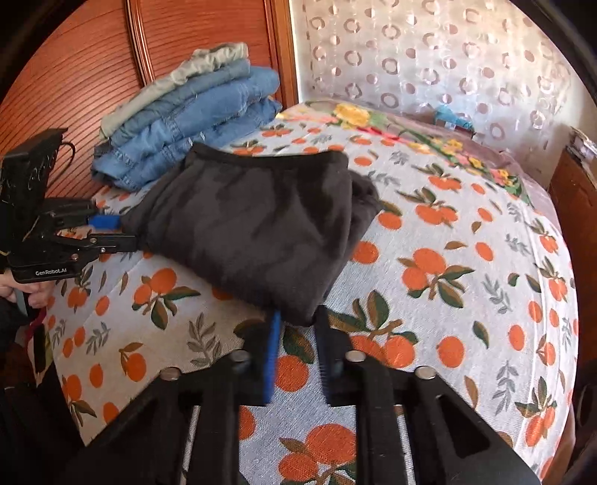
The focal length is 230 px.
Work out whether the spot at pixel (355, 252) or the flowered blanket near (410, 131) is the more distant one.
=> the flowered blanket near (410, 131)
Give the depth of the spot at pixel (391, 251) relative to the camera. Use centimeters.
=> 16.2 centimeters
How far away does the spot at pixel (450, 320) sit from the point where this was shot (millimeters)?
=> 123 millimeters
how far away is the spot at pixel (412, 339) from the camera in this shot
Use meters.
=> 0.120 meters
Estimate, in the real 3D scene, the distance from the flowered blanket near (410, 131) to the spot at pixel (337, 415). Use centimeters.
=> 116.4 centimeters
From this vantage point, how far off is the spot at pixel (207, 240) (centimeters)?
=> 14.6 centimeters
